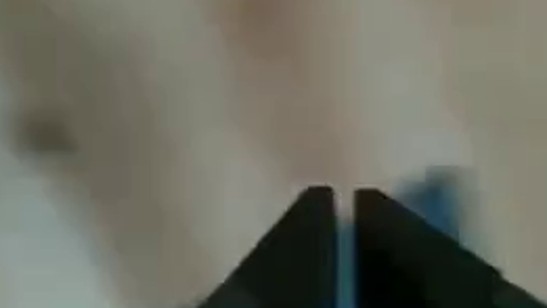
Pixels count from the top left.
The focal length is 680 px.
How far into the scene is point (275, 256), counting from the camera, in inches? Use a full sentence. Measured from the camera, point (275, 256) is 3.1 inches away.
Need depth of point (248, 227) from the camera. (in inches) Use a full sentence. Seen from the camera, point (248, 227) lies at a depth of 5.9 inches.
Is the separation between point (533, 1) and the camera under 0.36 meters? Yes.
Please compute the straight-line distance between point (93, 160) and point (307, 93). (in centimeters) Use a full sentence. Going straight from point (93, 160) to point (307, 93) covers 4.7 centimeters.
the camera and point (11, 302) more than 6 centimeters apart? Yes.
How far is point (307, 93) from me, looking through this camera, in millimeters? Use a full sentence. The z-distance from the camera to point (307, 93) is 147 millimeters.
